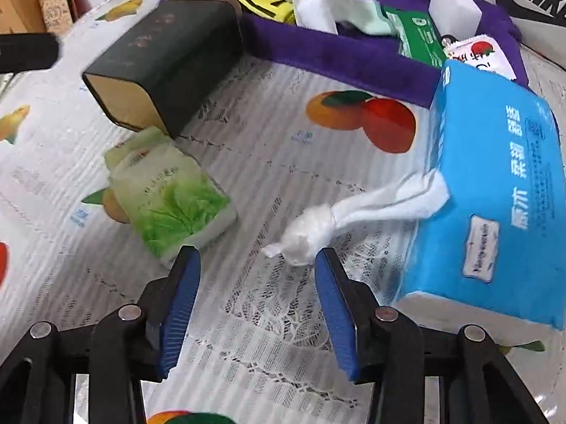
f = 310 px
### Hey, which is nearer the camera, the white tissue seen at (418, 195) or the green tissue packet seen at (174, 205)?
The white tissue

### Which of the blue tissue pack and the white foam block seen at (454, 11) is at the front, depth-wise?
The blue tissue pack

### Do you know how wide the green tissue packet seen at (174, 205) is?
53 mm

